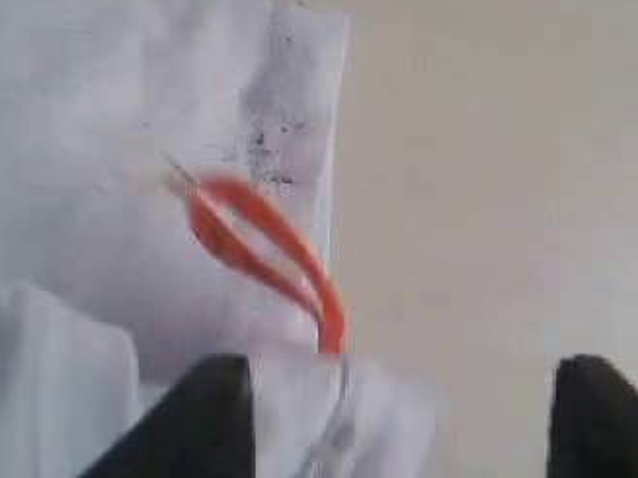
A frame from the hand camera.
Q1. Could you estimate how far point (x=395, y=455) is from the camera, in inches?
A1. Around 11.2 in.

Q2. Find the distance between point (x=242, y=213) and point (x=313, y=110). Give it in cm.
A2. My estimate is 3.7 cm.

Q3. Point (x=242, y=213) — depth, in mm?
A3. Close to 277 mm.

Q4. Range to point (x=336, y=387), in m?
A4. Around 0.281 m.

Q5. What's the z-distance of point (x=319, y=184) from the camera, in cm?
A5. About 28.3 cm from the camera.

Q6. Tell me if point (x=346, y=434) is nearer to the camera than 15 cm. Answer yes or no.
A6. no

